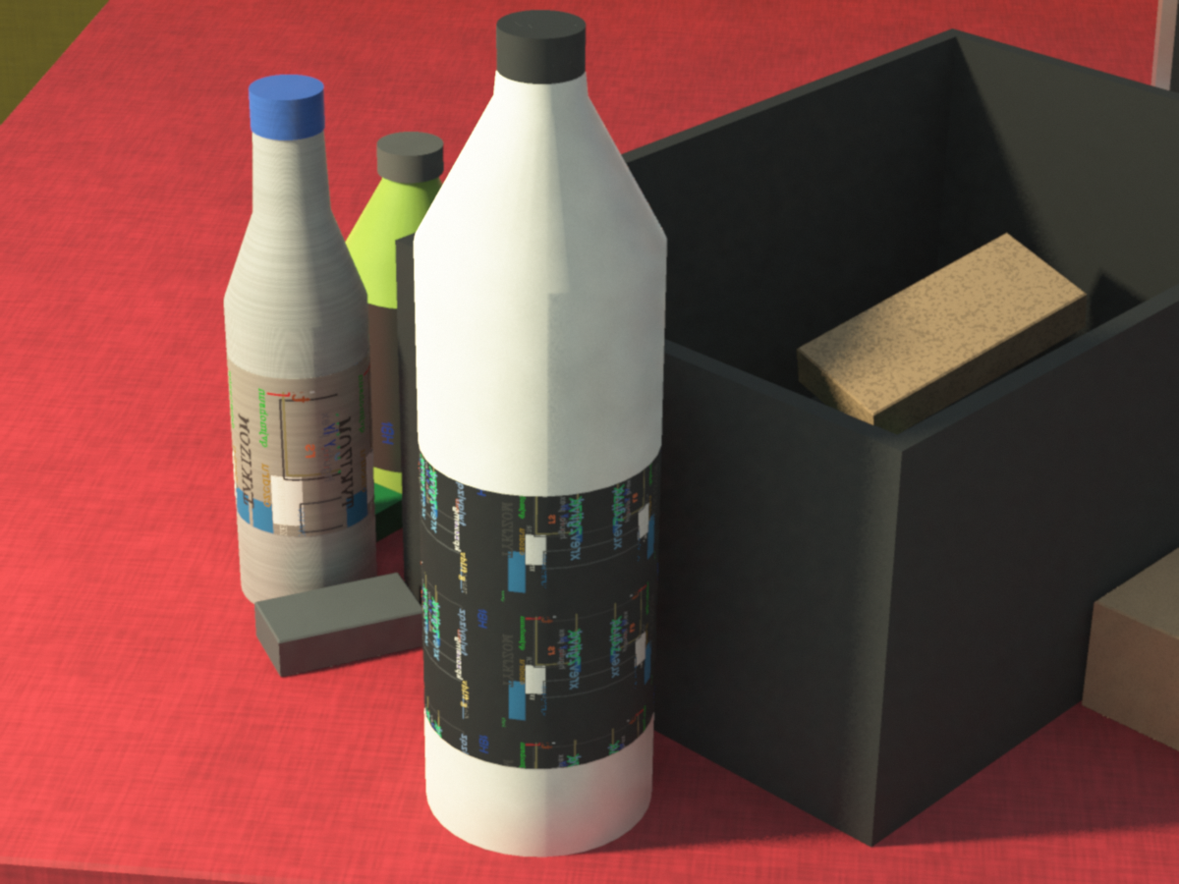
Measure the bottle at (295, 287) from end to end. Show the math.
Physical size ≈ 22.3 cm
Endpoints: (283, 74), (312, 589)
Size in pixels = √((312 − 283)² + (589 − 74)²) = 516 px
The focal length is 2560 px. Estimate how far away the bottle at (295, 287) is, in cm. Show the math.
Distance = focal length × physical size ÷ size in pixels = 2560 × 22.3 ÷ 516 = 110.6 cm
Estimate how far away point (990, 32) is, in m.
1.81
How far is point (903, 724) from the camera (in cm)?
95.6
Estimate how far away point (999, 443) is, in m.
0.94
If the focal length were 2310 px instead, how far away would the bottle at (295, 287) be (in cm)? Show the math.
Distance = focal length × physical size ÷ size in pixels = 2310 × 22.3 ÷ 516 = 99.8 cm
